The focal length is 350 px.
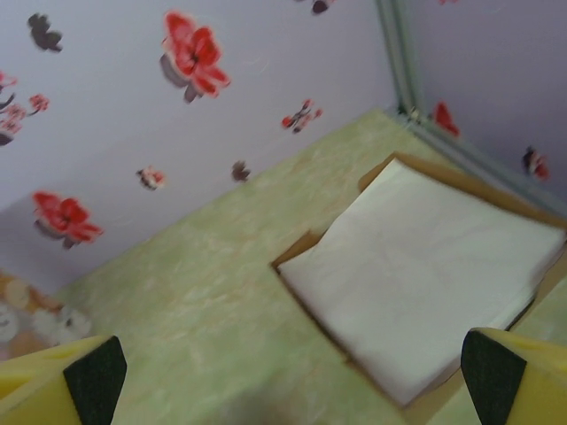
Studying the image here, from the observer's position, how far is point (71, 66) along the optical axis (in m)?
0.443

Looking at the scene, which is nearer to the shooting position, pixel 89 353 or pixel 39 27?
pixel 89 353

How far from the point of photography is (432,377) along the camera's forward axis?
0.266m

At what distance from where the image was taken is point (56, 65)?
43.7 cm

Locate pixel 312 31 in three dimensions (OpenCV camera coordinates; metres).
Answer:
(0.038, -0.265, 0.500)

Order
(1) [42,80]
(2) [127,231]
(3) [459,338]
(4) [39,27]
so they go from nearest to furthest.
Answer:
(3) [459,338] → (4) [39,27] → (1) [42,80] → (2) [127,231]

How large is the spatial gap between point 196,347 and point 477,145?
1.558 ft

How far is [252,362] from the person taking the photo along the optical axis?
37.6 centimetres

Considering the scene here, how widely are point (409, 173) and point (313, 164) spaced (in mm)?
190

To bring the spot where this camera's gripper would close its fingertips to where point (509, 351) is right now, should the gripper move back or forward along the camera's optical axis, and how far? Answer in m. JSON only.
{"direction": "back", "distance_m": 0.018}

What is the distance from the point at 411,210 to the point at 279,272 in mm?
164

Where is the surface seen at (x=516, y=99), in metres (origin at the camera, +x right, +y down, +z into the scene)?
(0.259, -0.127, 0.383)

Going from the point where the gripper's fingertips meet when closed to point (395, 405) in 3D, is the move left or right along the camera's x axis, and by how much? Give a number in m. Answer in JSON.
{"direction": "right", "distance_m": 0.080}

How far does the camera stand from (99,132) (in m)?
0.499

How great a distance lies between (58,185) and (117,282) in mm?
178

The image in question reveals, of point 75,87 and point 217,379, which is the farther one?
point 75,87

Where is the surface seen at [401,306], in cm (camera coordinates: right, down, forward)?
(10.5, 8.5, 31.3)

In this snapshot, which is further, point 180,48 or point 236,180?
point 236,180

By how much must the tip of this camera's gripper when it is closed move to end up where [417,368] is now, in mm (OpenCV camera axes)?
(104, 88, 181)

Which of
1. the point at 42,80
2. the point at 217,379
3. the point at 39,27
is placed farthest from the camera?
the point at 42,80

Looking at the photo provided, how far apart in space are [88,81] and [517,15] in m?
0.506

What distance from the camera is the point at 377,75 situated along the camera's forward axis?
1.871ft

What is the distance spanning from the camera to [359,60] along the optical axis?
0.546m

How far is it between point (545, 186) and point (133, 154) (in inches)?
22.12

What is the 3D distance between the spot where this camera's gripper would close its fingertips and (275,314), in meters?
0.323

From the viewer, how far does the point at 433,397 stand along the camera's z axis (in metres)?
0.257

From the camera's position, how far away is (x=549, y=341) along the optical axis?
0.278 m
